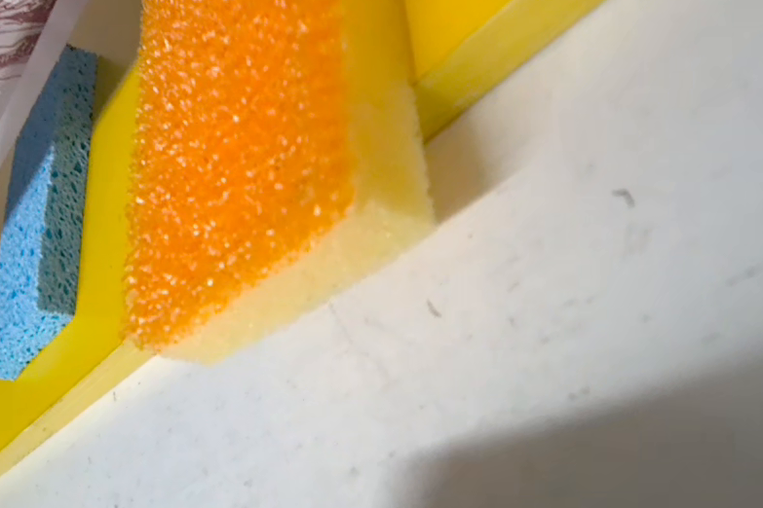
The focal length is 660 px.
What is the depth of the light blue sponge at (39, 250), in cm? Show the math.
True size ≈ 12.8 cm
Endpoints: (24, 369), (67, 49)
Size in the image = √((67 - 24)² + (369 - 49)²) = 323 px
Depth = focal length × true size / size in the image = 660 × 12.8 / 323 = 26.2 cm
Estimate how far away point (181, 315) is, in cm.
12.1
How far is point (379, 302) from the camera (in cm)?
12.6
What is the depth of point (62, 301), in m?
0.24
